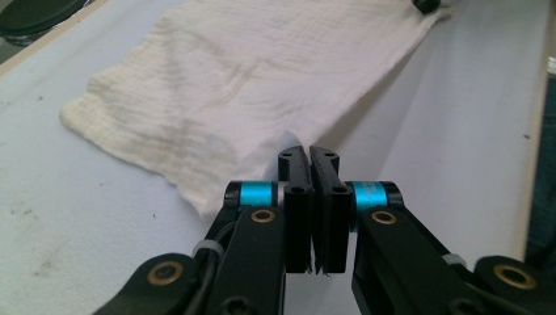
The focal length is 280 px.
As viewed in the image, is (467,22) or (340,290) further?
(467,22)

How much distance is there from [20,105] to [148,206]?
0.221 metres

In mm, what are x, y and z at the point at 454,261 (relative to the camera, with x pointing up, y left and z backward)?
(-23, -39, -61)

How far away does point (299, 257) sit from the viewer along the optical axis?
8.1cm

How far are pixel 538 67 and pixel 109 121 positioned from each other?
359 mm

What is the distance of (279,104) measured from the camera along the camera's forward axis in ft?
0.756

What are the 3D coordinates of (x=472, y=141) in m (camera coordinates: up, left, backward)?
(0.010, -0.132, -0.189)

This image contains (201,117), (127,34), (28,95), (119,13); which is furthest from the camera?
(119,13)

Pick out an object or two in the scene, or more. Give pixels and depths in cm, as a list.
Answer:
- cloth (230, 84): 25.8 cm

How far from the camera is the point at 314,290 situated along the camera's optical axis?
149 millimetres

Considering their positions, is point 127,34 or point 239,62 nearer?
point 239,62

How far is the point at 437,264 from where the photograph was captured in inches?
2.17

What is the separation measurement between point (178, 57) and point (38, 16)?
0.911m

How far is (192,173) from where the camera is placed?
0.665 ft

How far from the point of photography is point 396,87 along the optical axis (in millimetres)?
228

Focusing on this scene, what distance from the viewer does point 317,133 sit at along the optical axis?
0.659 feet

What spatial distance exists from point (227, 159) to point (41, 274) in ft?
0.452

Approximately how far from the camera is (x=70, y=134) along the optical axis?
10.03 inches
